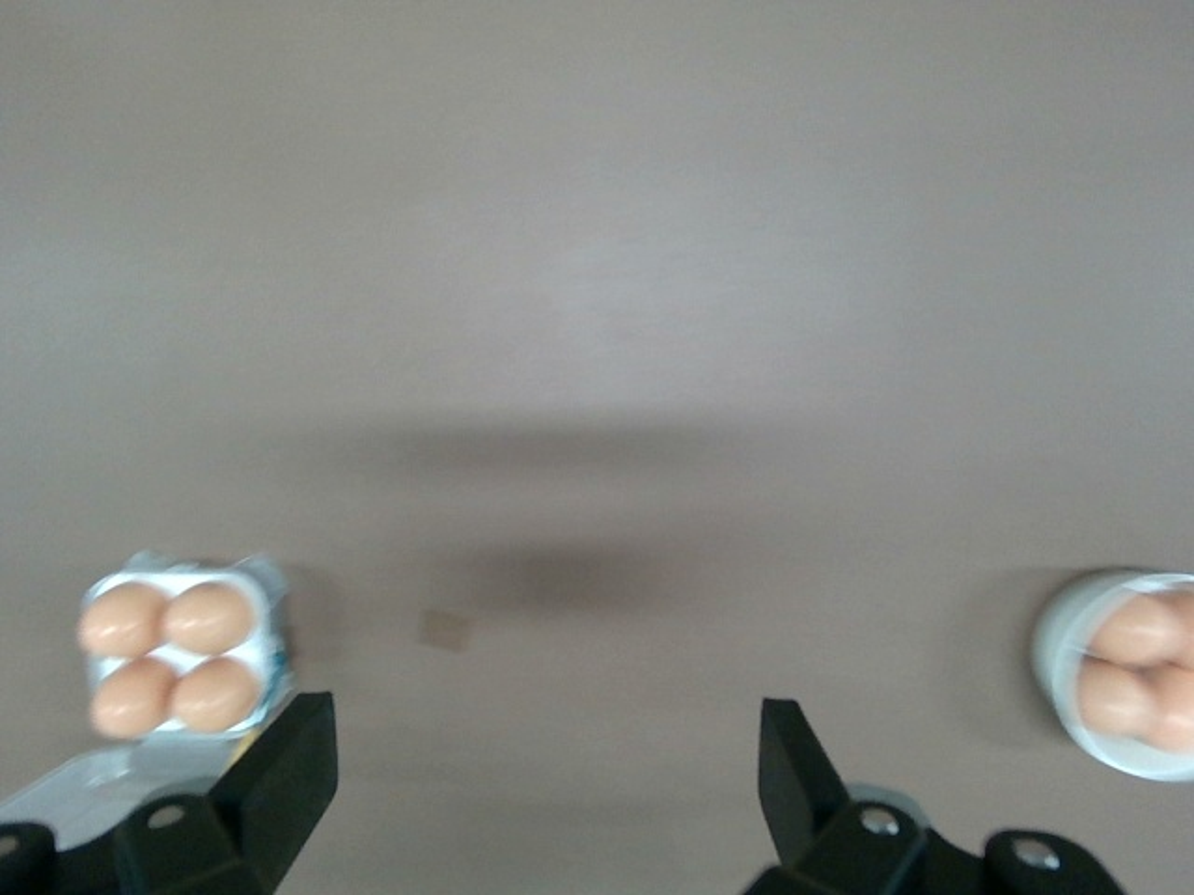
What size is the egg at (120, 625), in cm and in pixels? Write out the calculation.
True span ≈ 4.0 cm
Opposite edges: (116, 657), (126, 583)
Apparent span = √((126 - 116)² + (657 - 583)²) = 75 px
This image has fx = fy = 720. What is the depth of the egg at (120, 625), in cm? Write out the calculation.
Depth = focal length × true span / apparent span = 720 × 4.0 / 75 = 38.4 cm
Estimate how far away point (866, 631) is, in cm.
44.6
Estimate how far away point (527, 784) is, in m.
0.459
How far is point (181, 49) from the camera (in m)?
0.406
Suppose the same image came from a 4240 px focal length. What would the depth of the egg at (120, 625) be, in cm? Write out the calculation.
Depth = focal length × true span / apparent span = 4240 × 4.0 / 75 = 226.1 cm
